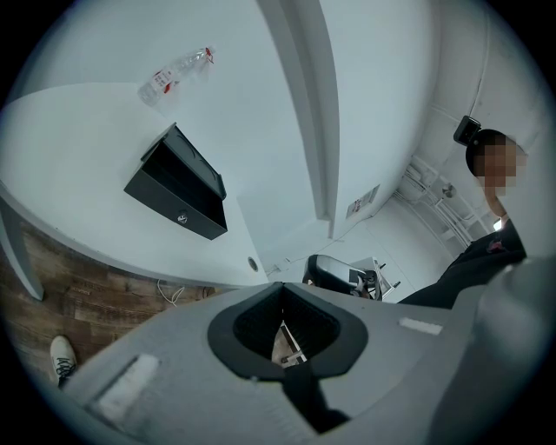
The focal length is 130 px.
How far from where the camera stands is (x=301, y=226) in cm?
150.5

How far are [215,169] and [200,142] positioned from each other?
158 mm

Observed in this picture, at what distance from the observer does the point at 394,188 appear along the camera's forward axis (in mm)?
1736

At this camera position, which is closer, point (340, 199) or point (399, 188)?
point (340, 199)

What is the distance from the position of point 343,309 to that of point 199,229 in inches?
12.26

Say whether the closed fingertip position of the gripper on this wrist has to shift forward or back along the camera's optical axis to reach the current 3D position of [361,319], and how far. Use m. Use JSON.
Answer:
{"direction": "back", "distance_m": 0.059}

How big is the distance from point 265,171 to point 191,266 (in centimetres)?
69.8

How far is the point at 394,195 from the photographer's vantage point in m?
1.885

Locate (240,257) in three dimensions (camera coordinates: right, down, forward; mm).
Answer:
(-131, 124, 426)

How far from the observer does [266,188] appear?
88.8cm

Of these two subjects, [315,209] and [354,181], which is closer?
[354,181]

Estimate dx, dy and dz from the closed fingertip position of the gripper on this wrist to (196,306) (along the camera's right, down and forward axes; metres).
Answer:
(-0.059, -0.001, -0.045)

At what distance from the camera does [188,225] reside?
9.92 inches

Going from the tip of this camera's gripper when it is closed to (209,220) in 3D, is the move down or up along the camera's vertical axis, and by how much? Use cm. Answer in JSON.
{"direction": "up", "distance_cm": 5.5}

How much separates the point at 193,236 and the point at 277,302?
0.259m

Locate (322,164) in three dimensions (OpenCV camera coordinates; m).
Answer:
(0.335, -0.434, 0.932)

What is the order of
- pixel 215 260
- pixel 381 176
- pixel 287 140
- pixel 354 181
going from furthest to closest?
pixel 381 176
pixel 354 181
pixel 287 140
pixel 215 260

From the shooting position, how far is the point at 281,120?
578 mm

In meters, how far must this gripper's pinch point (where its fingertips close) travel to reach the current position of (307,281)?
0.085

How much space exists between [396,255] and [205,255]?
2.451 meters

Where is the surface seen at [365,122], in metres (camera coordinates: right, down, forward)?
(0.519, -0.593, 0.595)

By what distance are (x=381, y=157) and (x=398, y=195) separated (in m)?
1.490

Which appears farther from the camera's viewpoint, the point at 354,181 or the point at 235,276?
the point at 354,181

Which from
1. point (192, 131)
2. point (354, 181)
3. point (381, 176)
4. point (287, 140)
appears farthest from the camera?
point (381, 176)

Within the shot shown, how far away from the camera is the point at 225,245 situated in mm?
385

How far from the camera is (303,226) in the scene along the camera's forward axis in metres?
1.532

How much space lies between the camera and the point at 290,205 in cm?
114.6
